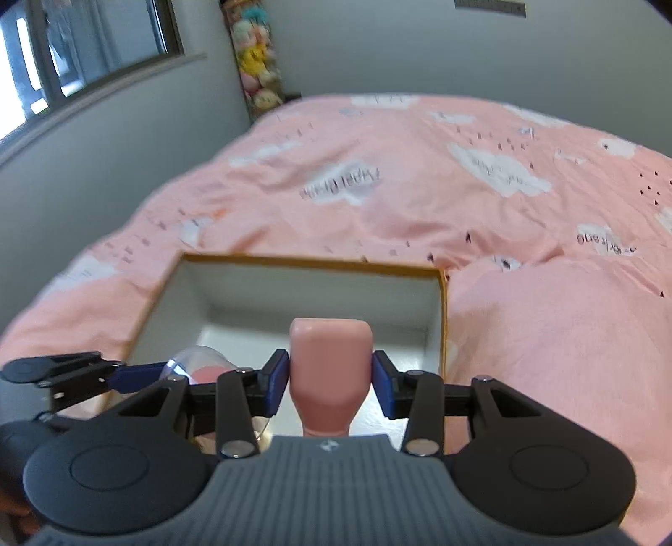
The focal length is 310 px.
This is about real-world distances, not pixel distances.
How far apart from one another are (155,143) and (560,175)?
1.700m

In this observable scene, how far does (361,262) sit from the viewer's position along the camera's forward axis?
11.76 inches

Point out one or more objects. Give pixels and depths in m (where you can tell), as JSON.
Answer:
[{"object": "clear case", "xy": [198, 366]}, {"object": "pink bottle", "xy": [331, 370], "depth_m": 0.131}]

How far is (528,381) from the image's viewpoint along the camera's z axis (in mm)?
202

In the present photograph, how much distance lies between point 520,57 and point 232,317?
1.976 m

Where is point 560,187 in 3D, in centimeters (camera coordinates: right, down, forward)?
(49.6, -20.6, 52.4)

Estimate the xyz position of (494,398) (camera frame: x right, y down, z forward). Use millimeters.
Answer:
(49, 35, 81)

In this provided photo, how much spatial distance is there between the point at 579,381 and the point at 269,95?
2.147m

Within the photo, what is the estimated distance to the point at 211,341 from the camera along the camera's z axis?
0.392 metres

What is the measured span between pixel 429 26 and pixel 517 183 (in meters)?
1.484

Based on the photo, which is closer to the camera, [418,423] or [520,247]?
[418,423]

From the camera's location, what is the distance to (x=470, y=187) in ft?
1.627

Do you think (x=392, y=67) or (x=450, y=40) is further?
(x=392, y=67)

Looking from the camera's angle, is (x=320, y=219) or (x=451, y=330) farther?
(x=320, y=219)

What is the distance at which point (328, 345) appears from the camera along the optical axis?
0.133 m

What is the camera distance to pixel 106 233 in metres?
1.194

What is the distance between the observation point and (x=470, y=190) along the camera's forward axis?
1.622 ft

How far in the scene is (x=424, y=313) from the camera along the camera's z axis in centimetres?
33.6
